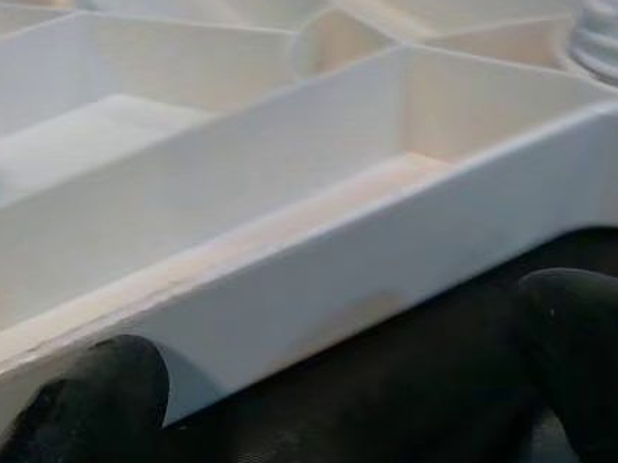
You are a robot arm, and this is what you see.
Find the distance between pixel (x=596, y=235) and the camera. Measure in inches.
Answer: Approximately 5.3 in.
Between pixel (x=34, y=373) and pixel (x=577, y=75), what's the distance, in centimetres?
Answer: Approximately 12.2 cm.
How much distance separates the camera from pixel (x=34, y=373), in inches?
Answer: Approximately 3.5 in.
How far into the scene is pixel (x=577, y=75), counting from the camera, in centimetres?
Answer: Approximately 13.1 cm.
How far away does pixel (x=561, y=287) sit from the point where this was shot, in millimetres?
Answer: Approximately 89 mm.
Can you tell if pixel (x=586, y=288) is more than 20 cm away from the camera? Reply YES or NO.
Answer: NO.
